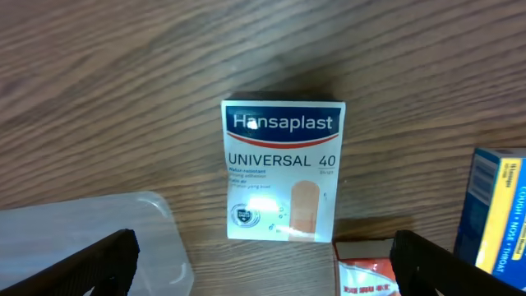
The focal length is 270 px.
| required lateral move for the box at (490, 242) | Right |
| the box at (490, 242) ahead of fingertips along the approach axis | 7.7 cm |
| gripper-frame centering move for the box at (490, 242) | Right: 16.8 cm, then down: 7.3 cm |
